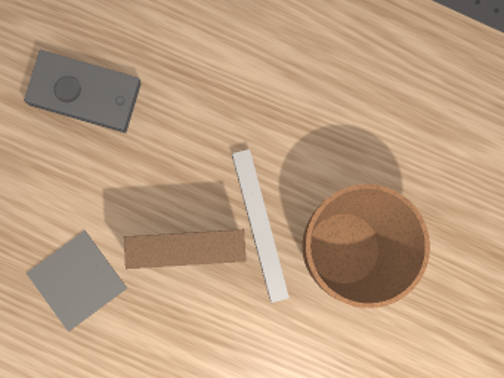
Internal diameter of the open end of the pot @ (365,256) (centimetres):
9.3cm
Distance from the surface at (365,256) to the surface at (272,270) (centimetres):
9.2cm
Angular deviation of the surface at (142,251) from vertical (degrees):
90 degrees
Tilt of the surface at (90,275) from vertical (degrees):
90 degrees
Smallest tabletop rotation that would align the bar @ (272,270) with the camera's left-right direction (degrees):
75 degrees
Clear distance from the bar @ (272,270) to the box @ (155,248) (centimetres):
1.2cm
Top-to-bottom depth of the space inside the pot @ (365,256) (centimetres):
8.6cm
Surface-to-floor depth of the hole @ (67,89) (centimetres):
0.5cm
